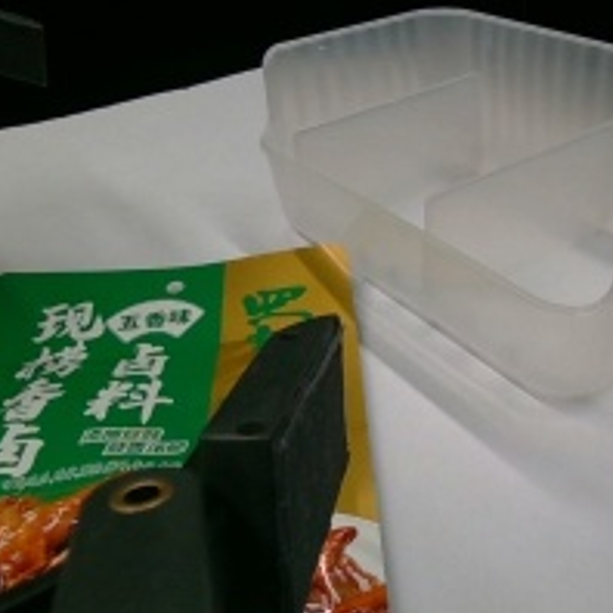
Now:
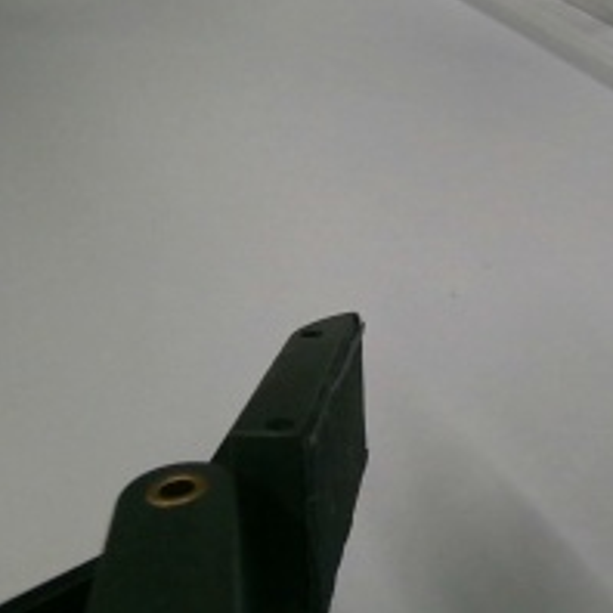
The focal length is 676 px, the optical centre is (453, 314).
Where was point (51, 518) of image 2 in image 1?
out of view
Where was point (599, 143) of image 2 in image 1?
[409, 458]
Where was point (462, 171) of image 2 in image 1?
hidden
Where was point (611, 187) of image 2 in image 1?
[415, 505]
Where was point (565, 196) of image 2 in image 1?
[373, 518]
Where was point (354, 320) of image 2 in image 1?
on the gripper
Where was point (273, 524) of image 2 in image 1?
on the gripper
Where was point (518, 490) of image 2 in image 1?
out of view
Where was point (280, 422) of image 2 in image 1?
on the gripper
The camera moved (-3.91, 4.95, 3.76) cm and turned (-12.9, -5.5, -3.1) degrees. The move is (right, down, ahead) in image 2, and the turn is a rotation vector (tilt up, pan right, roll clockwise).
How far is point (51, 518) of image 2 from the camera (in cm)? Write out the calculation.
In image 1: out of view, so can't triangulate
Estimated depth ≈ 13.7 cm
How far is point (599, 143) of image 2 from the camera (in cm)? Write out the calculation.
In image 1: (409, 458)
Lens distortion: small
Corrected for the turn = (409, 458) rotated by (12.9, 5.5, 3.1) degrees = (471, 303)
Shift in y = 303 - 143 = 160 px
Pixels from centre = 303 - 314 = -11 px
Depth = (focal length · move down - pixels from centre · move ahead) / shift = (676 · 4.95 - (-11) · 3.76) / 160 = (3346.2 - (-41.36)) / 160 = 3387.56 / 160 = 21.2 cm
